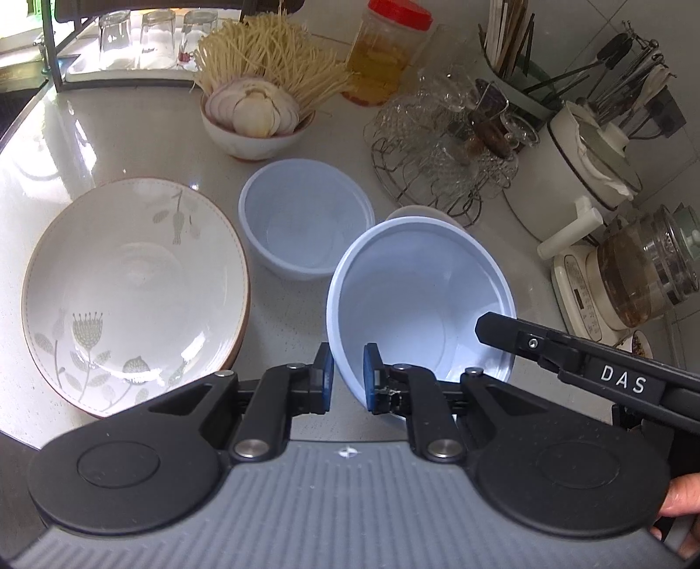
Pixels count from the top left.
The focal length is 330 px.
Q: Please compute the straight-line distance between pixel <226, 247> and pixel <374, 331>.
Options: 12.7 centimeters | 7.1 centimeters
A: 12.7 centimeters
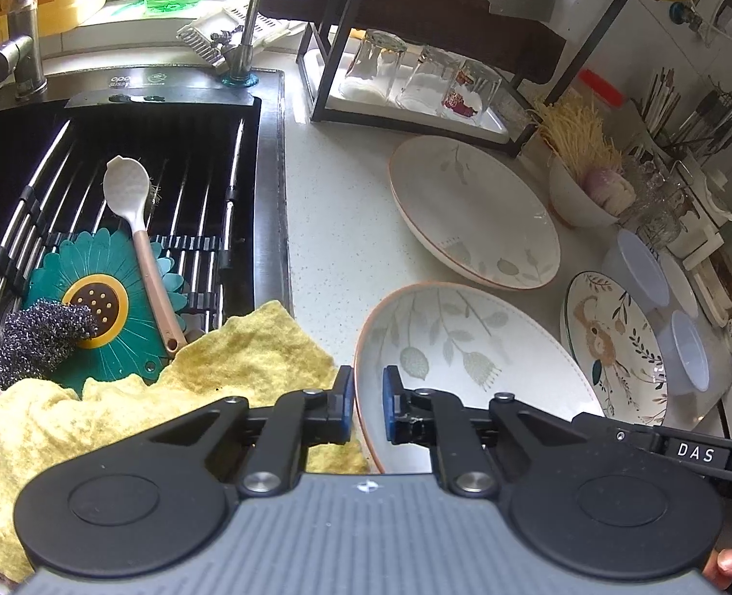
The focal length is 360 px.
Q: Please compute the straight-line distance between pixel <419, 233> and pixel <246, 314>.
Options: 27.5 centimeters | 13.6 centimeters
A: 13.6 centimeters
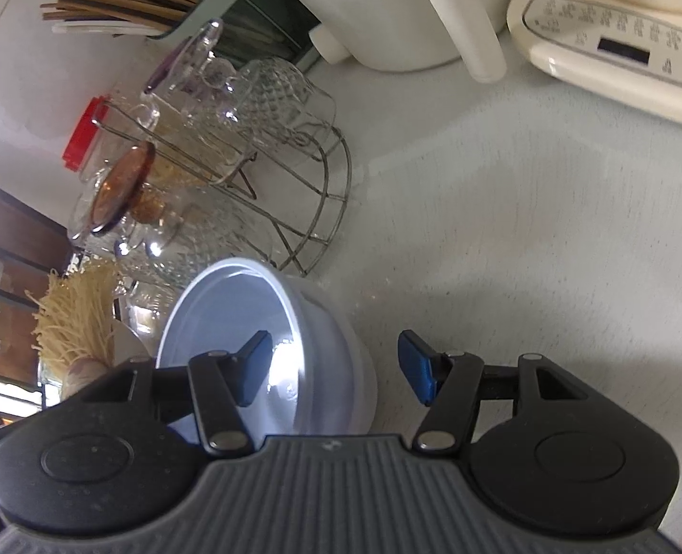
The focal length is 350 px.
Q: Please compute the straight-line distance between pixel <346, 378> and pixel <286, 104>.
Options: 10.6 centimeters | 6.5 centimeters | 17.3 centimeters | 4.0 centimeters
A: 17.3 centimeters
